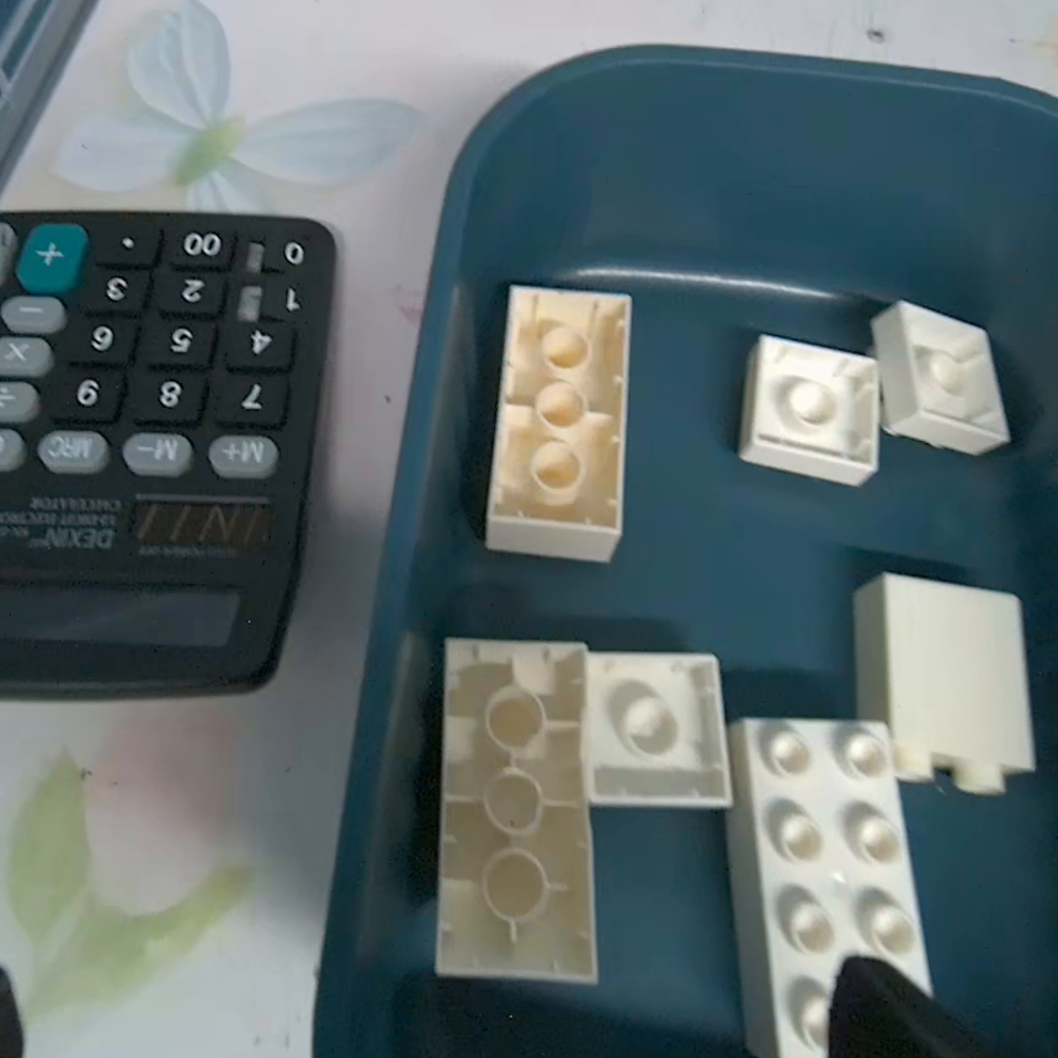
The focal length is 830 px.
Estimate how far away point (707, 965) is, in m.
0.18
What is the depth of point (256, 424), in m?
0.21
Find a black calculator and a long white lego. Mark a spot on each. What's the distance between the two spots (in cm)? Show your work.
Black calculator: pixel (89, 444), depth ≈ 20.6 cm
Long white lego: pixel (828, 867), depth ≈ 17.1 cm
Difference across the image ≈ 18.7 cm
Depth difference = 20.6 - 17.1 = 3.5 cm
Total distance = √(difference across the image² + depth difference²) = √(18.7² + 3.5²) = 19.0 cm
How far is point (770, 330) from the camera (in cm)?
24.2
